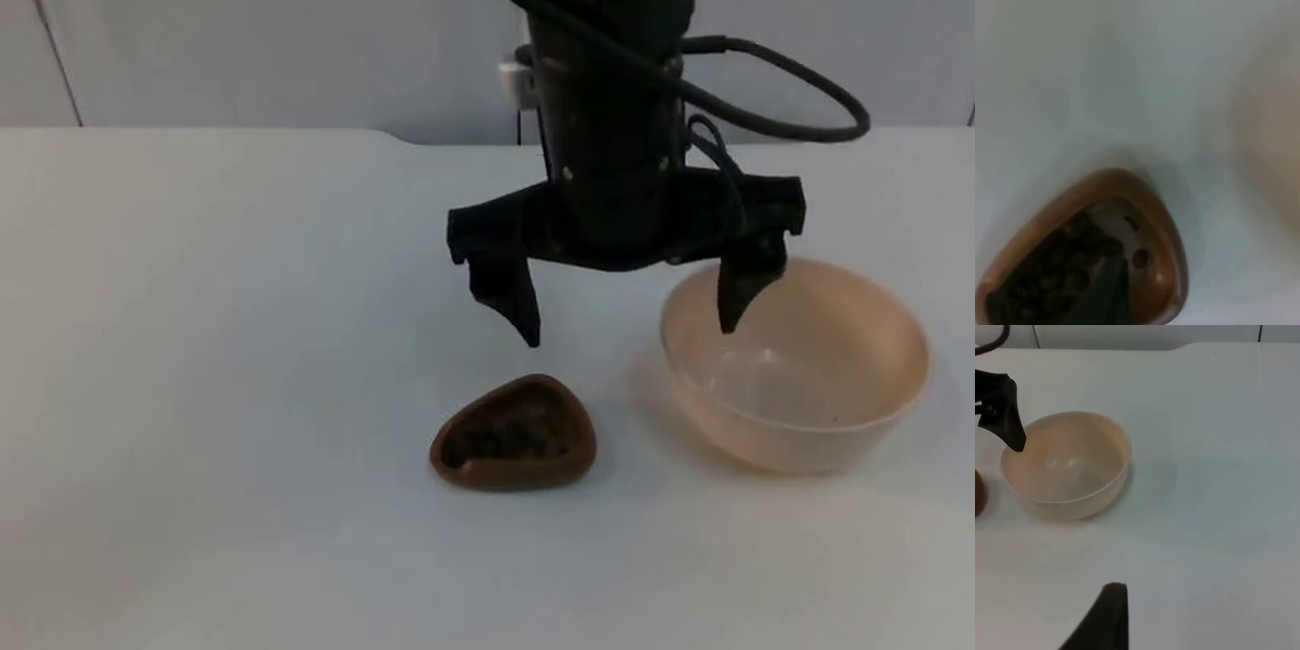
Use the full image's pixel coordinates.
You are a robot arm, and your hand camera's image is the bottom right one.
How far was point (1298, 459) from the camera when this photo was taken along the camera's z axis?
1.724 feet

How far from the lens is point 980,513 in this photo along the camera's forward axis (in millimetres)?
507

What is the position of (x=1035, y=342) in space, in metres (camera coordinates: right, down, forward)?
(-0.187, -0.267, 0.776)

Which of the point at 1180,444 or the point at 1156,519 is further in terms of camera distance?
the point at 1180,444

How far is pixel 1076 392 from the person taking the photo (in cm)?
66.0

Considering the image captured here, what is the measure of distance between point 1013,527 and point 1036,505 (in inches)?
2.52

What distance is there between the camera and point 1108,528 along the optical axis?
0.477 m

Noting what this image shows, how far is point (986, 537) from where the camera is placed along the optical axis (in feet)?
1.582

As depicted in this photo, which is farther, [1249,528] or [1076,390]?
[1076,390]

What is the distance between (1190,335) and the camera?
727mm

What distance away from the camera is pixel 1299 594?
405mm

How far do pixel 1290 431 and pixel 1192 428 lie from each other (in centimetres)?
13.2

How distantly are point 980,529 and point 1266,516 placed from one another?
13.10 inches

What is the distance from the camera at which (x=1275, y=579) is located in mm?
417

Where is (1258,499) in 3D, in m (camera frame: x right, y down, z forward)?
(0.143, 0.014, 0.488)

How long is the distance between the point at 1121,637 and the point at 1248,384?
60.2cm

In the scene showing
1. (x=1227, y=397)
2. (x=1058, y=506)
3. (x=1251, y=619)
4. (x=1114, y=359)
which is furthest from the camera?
(x=1114, y=359)
